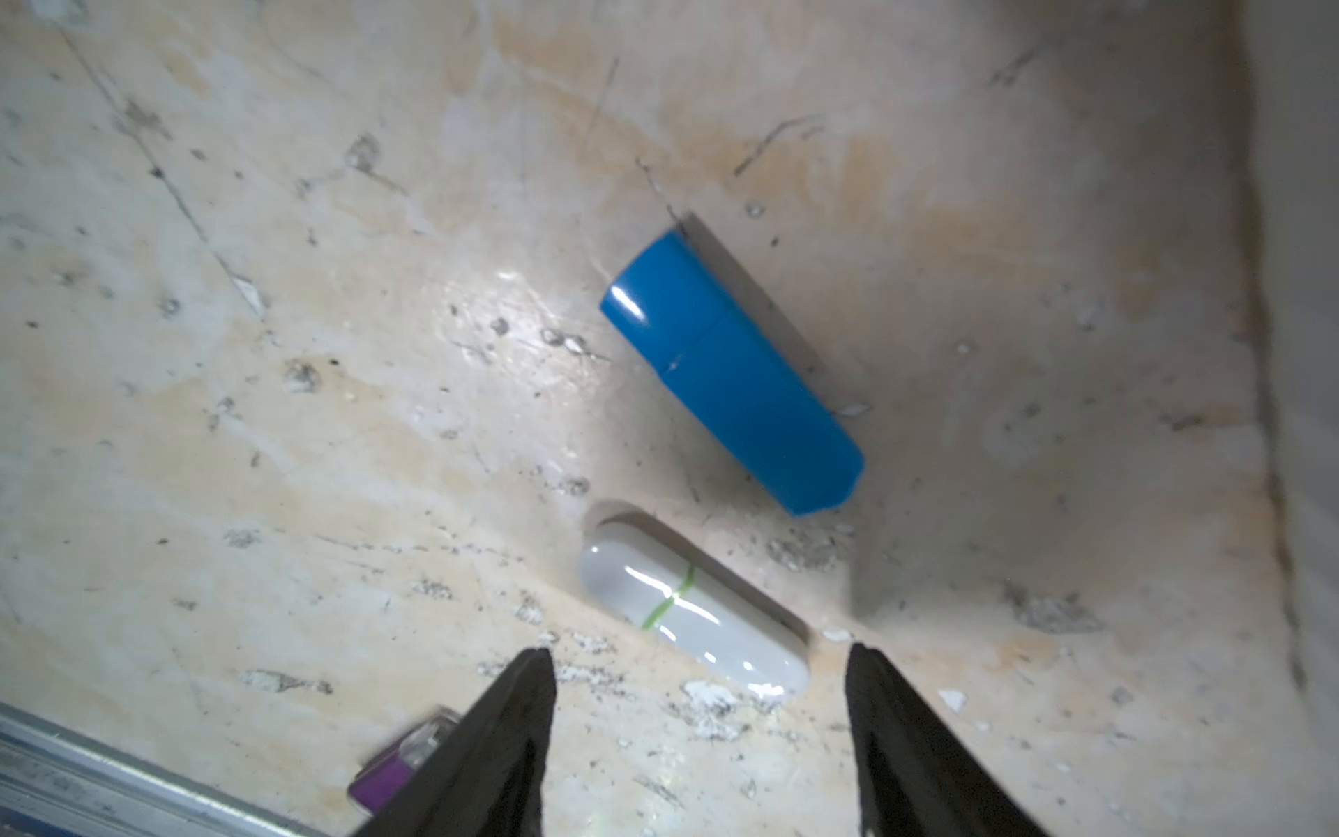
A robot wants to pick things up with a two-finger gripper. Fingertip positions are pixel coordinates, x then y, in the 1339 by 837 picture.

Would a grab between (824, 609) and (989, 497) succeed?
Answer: No

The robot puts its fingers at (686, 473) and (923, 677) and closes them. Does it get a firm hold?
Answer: No

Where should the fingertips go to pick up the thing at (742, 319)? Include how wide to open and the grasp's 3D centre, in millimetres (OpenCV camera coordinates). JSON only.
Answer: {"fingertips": [[661, 451], [833, 299]], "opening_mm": 39, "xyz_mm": [11, -5, 81]}

